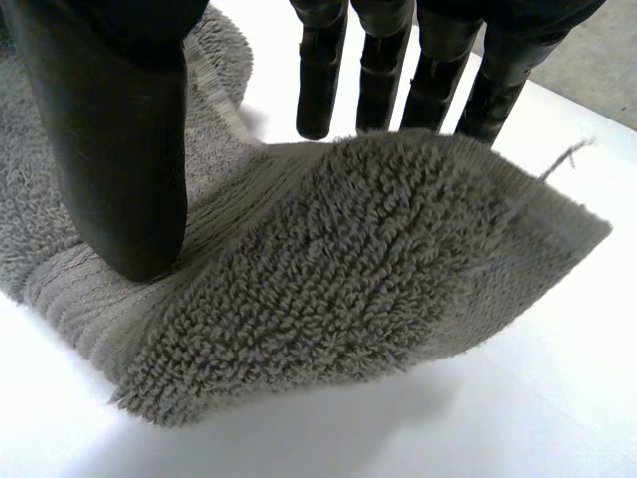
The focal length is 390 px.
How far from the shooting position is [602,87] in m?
0.54

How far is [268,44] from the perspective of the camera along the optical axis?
0.41 m

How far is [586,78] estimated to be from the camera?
0.54 meters

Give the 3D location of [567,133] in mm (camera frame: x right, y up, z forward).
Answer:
(309, 125, 475)

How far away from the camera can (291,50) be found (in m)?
0.42

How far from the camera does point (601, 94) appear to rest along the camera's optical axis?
54.0 cm

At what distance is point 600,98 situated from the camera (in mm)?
542

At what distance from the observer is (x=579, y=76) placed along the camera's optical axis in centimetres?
54.4

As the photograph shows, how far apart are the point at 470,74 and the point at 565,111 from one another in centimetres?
13.7

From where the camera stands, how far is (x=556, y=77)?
0.56 m

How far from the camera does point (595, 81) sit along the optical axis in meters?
0.54

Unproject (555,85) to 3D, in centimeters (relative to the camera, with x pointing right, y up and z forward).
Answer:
(34.9, 21.8, 56.2)

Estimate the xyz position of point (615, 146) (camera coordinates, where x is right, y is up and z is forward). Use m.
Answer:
(0.374, 0.110, 0.483)
